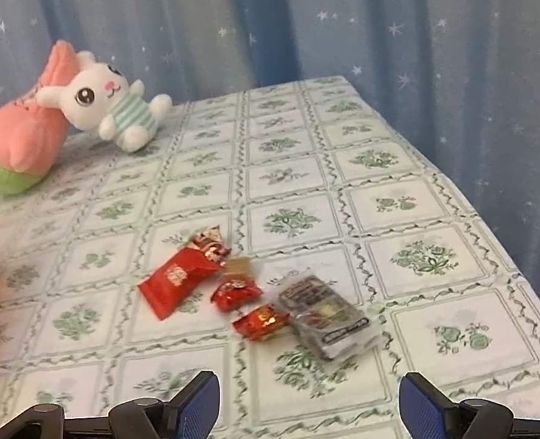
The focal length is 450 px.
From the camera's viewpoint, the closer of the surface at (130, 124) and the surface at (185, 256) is the surface at (185, 256).
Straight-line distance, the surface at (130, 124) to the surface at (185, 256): 0.340 m.
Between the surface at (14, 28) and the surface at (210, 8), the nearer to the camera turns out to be the surface at (210, 8).
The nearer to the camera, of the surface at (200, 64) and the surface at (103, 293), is the surface at (103, 293).
